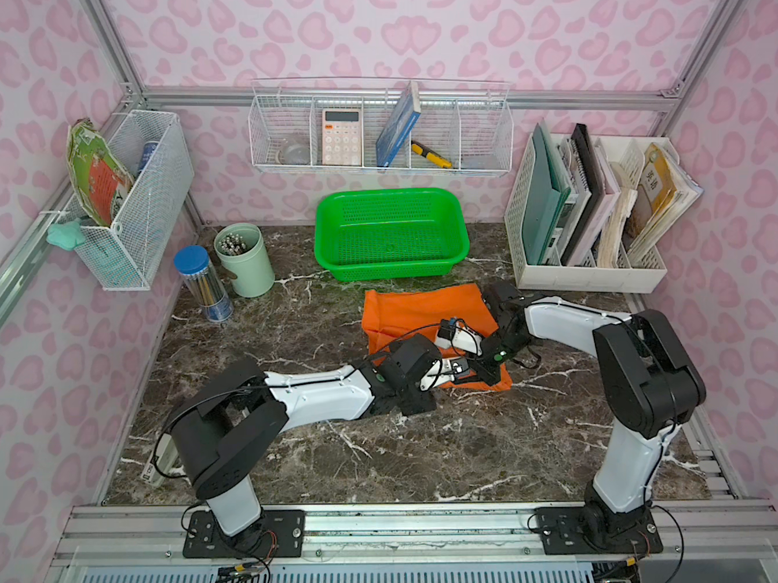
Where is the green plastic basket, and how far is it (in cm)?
(369, 234), 120.8 cm
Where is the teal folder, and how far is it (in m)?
(547, 200), 0.882 m
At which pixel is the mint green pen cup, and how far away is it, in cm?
(241, 244), 95.6 cm
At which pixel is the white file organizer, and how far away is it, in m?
(560, 211), 0.883 m
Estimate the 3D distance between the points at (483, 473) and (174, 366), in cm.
68.7
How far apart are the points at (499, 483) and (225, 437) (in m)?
0.563
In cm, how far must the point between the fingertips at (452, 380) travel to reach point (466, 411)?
6.6
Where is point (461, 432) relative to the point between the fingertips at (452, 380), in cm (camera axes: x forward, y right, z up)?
-4.4, 1.1, -9.0
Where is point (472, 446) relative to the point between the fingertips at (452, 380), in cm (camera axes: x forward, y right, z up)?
-6.0, 3.0, -11.1
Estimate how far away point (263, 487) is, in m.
0.806
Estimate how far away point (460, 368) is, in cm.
75.8
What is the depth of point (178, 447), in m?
0.480
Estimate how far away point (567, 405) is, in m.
0.895
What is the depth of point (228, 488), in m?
0.477
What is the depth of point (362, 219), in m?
1.218
